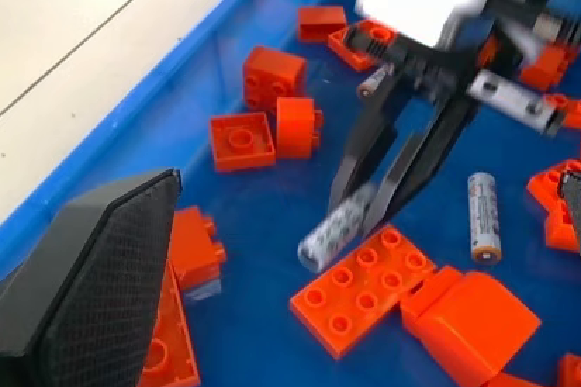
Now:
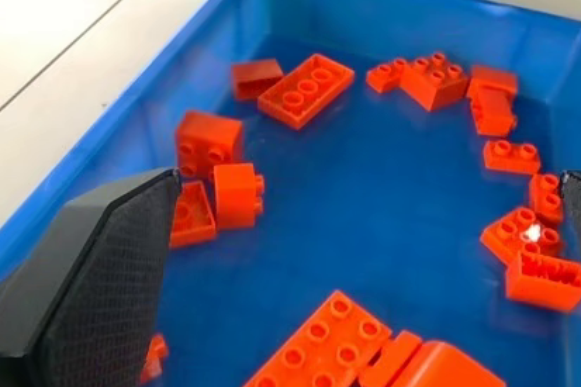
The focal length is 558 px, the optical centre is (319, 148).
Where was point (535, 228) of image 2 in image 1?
out of view
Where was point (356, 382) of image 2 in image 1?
[398, 305]
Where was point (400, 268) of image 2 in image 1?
[446, 206]
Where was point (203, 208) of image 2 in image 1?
[264, 137]
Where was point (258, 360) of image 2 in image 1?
[307, 275]
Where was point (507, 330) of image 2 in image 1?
[544, 271]
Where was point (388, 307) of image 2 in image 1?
[434, 241]
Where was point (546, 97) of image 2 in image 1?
out of view
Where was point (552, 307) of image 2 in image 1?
out of view
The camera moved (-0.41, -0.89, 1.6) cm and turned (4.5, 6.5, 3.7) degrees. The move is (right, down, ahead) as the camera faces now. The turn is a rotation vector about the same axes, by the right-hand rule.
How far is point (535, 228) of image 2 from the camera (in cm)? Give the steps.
Same point in image 1: out of view, so can't triangulate
Depth by eye ≈ 26.9 cm
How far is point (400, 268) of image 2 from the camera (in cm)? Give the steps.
Same point in image 1: (446, 206)
Lens distortion: small
Corrected for the turn = (446, 206) rotated by (-4.5, -6.5, -3.7) degrees = (387, 243)
Disparity in y = 243 - 268 = -25 px
Pixels from centre = 243 - 148 = 95 px
Depth = (focal length · move down - pixels from centre · move ahead) / disparity = (558 · (-0.89) - 95 · 1.6) / (-25) = (-496.62 - 152) / (-25) = -648.62 / (-25) = 25.9 cm
